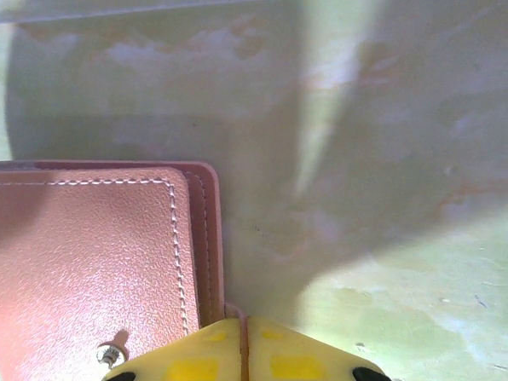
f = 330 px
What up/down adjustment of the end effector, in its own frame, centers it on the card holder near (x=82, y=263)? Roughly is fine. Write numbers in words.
Up by two centimetres.

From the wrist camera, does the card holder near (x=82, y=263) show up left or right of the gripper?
Left.

